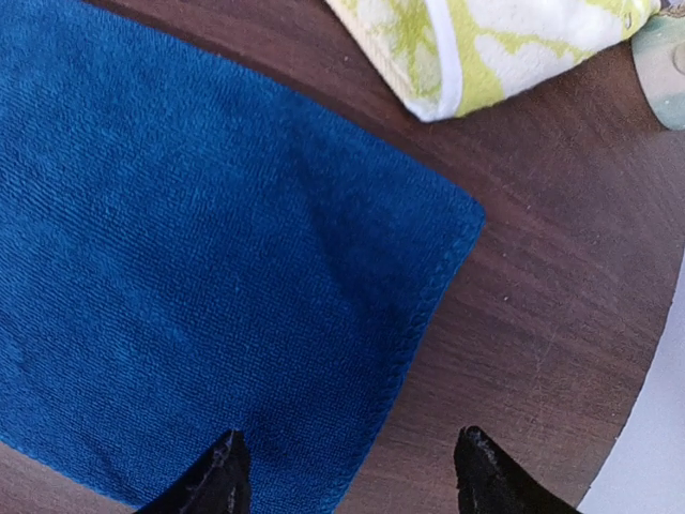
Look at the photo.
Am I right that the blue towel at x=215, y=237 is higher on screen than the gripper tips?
yes
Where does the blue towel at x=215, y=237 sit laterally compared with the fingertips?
left: 1.4 inches
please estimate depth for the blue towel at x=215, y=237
3.6 inches
